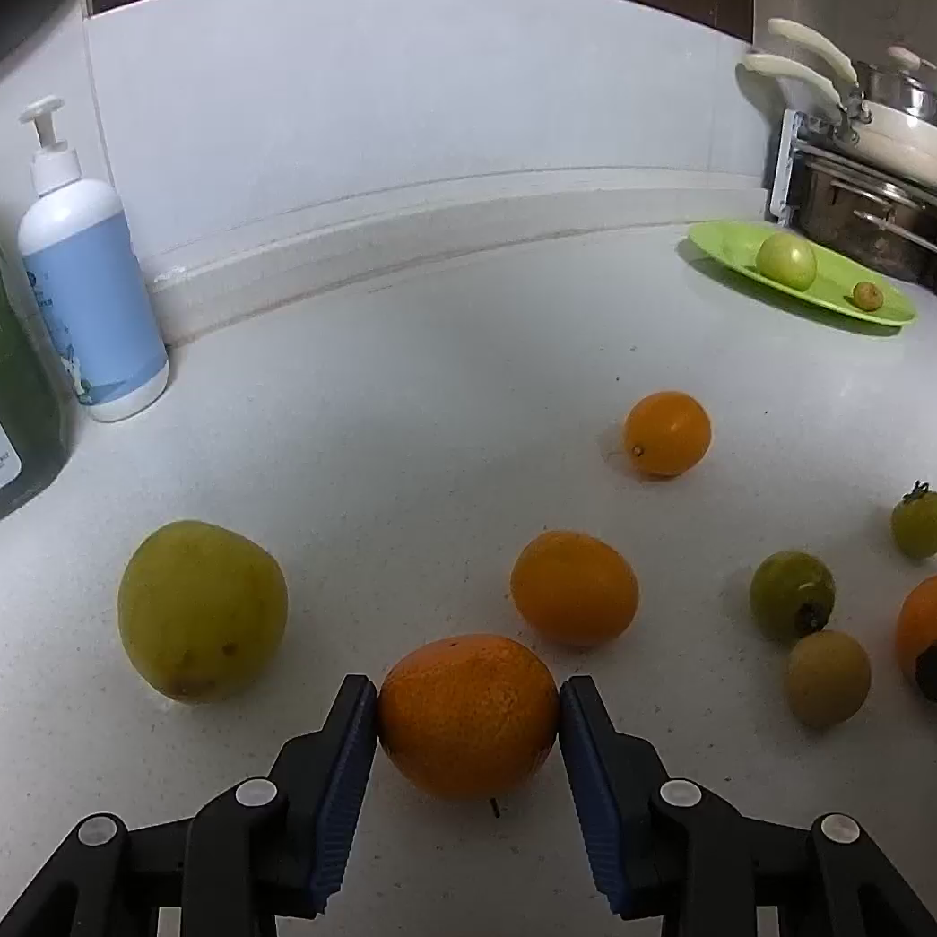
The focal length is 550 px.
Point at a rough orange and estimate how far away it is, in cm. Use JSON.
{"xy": [467, 717], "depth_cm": 10.4}
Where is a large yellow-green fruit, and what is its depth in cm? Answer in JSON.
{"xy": [201, 610], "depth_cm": 12.2}
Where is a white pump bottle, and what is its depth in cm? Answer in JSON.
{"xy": [93, 291], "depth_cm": 20.3}
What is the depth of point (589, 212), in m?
0.430
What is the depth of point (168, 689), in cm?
12.5
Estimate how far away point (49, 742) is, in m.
0.135
